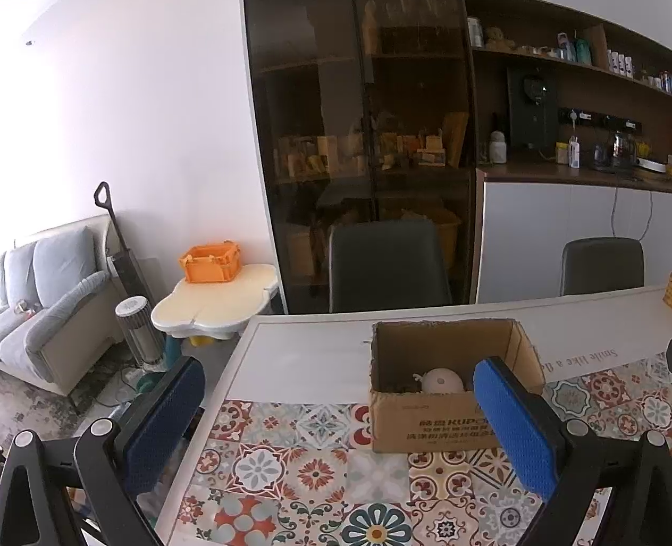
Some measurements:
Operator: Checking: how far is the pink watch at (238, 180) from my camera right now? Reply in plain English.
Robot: I'd need a view that shows the pink watch, and this one doesn't.
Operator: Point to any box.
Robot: (423, 423)
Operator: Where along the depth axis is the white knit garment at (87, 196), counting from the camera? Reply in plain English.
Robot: I don't see a white knit garment.
